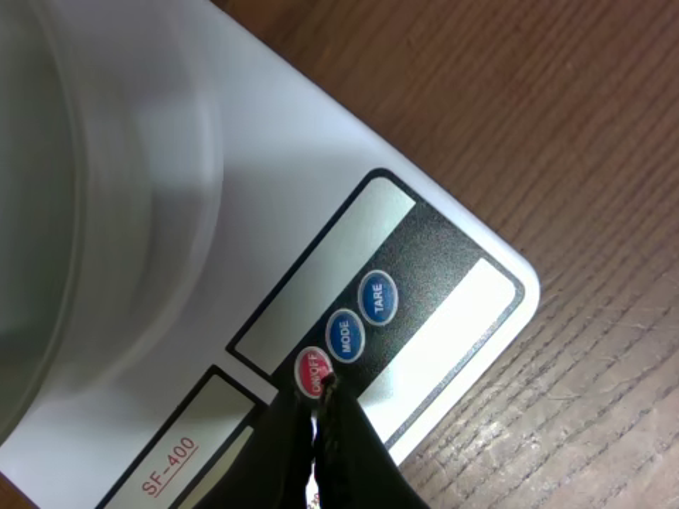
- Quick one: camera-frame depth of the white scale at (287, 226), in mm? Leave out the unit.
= 126
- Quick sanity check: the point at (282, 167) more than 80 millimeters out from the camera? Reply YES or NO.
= YES.
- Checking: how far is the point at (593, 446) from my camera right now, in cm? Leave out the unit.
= 14.6
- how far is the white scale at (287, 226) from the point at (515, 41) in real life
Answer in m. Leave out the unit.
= 0.090
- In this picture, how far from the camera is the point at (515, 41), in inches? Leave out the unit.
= 5.6
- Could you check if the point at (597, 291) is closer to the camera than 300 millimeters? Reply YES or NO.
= YES.
